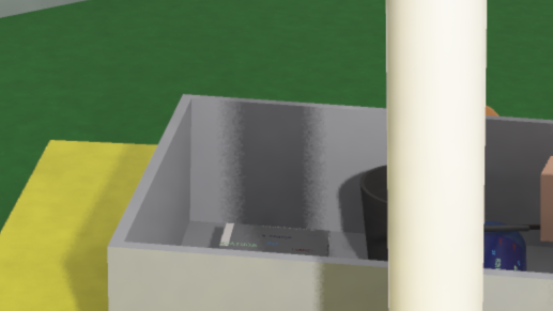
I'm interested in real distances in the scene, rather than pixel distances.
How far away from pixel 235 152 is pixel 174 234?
0.101 metres

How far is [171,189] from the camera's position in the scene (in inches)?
38.92

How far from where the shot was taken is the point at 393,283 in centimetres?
62.8

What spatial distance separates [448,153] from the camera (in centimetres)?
59.3

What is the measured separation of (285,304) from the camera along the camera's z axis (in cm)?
79.9

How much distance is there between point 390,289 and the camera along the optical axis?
2.069 ft

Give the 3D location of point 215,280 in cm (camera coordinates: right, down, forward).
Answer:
(-4.0, 8.1, 79.7)

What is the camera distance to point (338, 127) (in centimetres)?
106.1

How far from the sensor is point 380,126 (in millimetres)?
1057

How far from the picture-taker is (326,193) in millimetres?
1085

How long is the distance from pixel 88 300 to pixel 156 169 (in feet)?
0.434

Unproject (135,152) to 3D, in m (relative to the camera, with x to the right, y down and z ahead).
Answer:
(-0.144, -0.003, 1.260)

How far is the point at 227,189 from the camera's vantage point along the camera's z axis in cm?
109.3

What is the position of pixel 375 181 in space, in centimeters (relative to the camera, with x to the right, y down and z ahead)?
(8.3, 2.1, 101.9)
